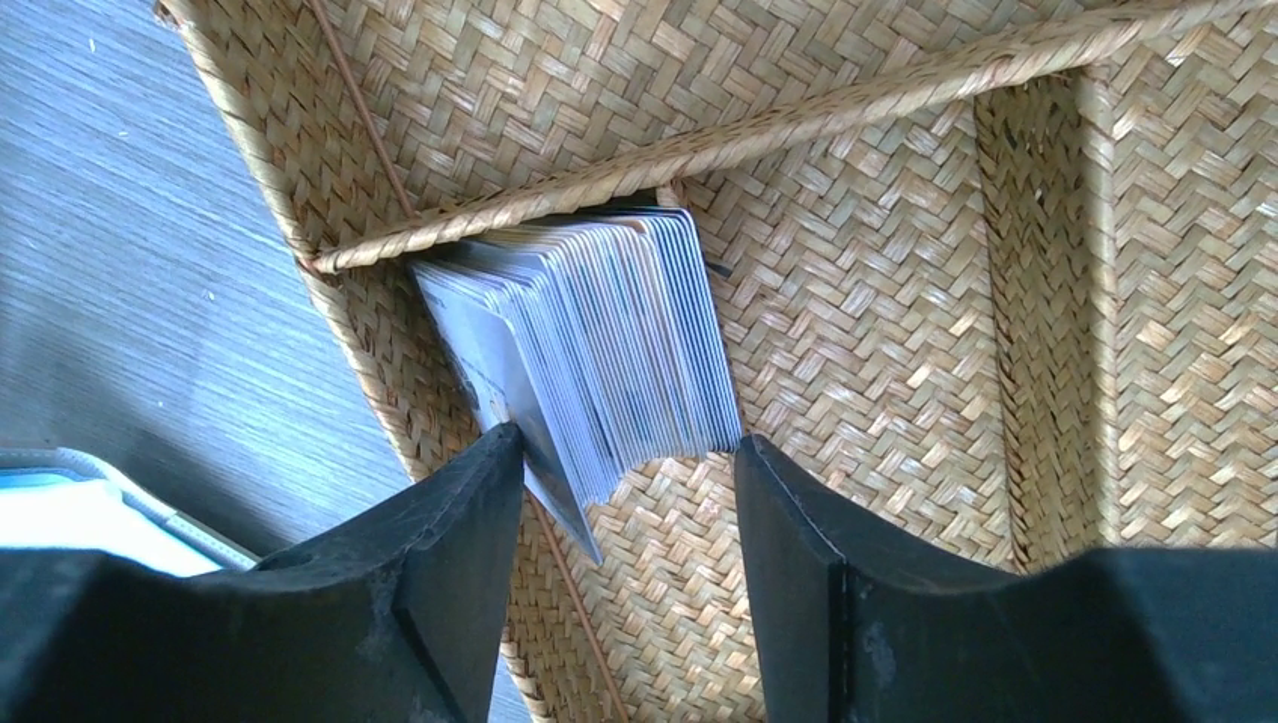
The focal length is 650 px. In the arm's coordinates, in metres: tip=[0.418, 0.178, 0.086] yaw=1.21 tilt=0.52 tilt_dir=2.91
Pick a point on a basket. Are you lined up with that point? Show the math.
Basket: at (974, 173)
Going straight down, the gripper lands at: (629, 437)
Gap right in the picture ≈ 0.093 m
Gap up in the picture ≈ 0.054 m
Picture right, in the arm's axes = (cos(yaw), sin(yaw)) = (cos(1.21), sin(1.21)) = (0.353, 0.936)
Picture up, in the arm's axes = (-sin(yaw), cos(yaw)) = (-0.936, 0.353)
Move = gap right × picture right + gap up × picture up = 0.093 × (0.353, 0.936) + 0.054 × (-0.936, 0.353) = (-0.018, 0.106) m
New position = tip + move = (0.418, 0.178) + (-0.018, 0.106) = (0.400, 0.284) m
Distance to move = √((-0.018)² + 0.106²) = 0.108 m
Lined up (within 0.02 m)? 0.108 ≥ 0.02, so no
